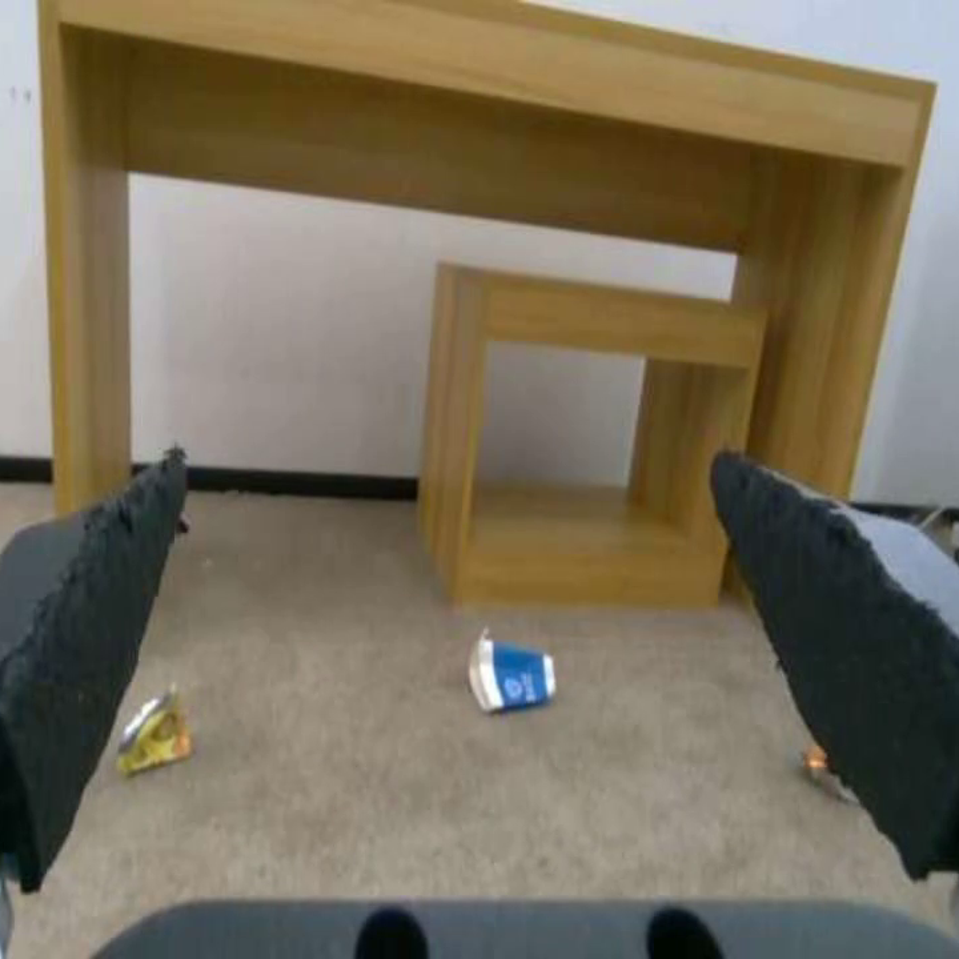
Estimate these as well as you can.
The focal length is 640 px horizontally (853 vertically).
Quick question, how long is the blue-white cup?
about 5.3 inches

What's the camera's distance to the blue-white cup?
about 37.9 inches

